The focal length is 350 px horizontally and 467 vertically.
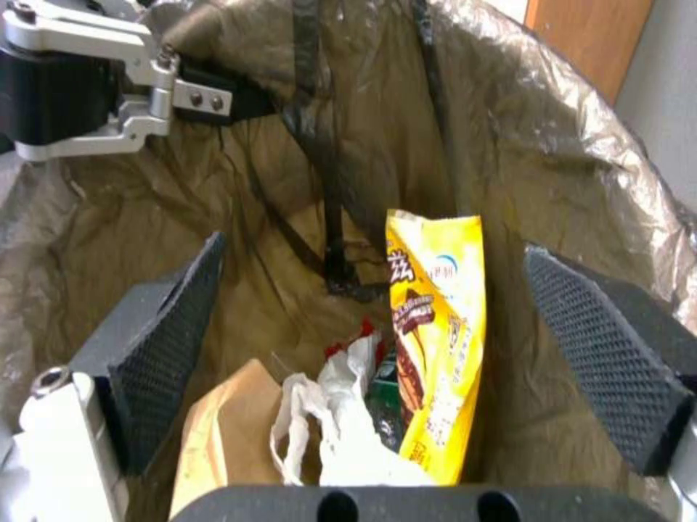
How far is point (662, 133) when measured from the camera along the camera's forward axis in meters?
0.63

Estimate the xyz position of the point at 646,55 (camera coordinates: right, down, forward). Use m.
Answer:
(0.526, -0.276, 0.614)

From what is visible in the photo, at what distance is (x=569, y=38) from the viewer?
494 mm

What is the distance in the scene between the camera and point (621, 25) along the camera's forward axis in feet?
1.81

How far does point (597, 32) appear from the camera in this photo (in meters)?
0.53

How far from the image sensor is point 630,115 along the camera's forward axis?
0.66m

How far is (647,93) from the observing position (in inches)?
24.81

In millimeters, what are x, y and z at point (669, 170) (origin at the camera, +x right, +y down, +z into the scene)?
(591, -129, 640)

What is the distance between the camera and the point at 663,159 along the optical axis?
64.3 centimetres

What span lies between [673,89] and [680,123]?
0.05 m

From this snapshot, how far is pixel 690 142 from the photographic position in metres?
0.60

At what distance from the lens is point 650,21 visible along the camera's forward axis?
1.940ft

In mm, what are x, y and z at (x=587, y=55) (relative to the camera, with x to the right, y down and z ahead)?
(372, -243, 542)
